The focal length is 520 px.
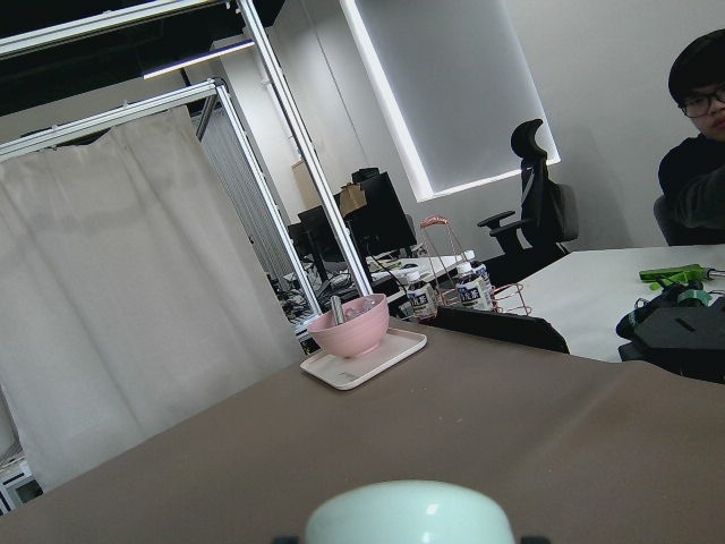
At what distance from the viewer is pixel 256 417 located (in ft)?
3.52

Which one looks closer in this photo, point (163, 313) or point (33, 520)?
point (33, 520)

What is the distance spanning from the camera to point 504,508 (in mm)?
531

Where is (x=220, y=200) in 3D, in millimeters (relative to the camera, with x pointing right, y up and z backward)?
(-521, 255, -1902)

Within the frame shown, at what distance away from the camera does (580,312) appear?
3.894 feet

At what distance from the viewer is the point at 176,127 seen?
1.86m

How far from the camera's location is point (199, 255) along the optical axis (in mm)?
1845

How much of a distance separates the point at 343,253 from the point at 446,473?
0.85m

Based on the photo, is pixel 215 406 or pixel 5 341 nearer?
pixel 215 406

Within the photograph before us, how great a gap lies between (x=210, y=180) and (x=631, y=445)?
65.57 inches

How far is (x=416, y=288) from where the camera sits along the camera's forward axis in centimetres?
126.4

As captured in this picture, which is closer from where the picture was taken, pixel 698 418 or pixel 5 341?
pixel 698 418

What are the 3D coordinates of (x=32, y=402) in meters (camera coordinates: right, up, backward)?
(-1.046, -0.418, -1.647)

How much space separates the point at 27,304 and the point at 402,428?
1428mm

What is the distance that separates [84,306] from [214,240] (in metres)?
0.47

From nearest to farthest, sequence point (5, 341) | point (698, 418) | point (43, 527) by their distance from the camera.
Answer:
1. point (698, 418)
2. point (43, 527)
3. point (5, 341)

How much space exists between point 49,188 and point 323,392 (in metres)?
1.24

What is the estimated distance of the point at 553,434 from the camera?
614mm

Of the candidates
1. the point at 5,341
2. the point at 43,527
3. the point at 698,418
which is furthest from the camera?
the point at 5,341

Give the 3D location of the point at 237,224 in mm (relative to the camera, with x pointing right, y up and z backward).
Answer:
(-464, 166, -1918)

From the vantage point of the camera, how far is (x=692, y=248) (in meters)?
1.29

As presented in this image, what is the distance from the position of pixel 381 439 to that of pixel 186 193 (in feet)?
4.47

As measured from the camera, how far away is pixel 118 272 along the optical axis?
1754 mm
